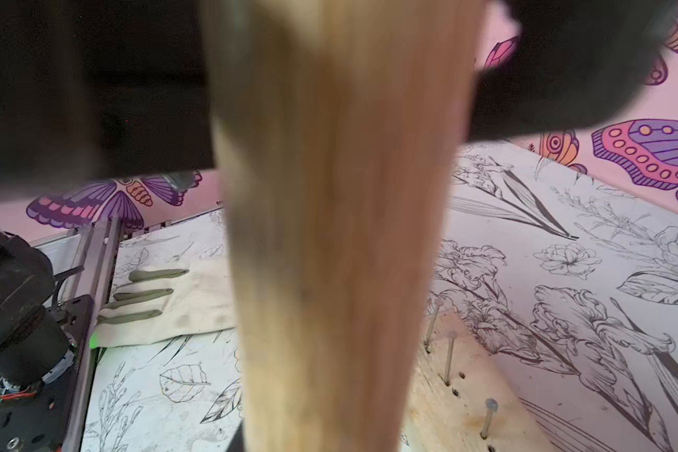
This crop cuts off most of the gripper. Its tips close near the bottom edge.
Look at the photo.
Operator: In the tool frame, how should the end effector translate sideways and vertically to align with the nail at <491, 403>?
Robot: To center the nail at <491, 403> on the tool axis, the gripper moves 13.2 cm right and 13.7 cm down.
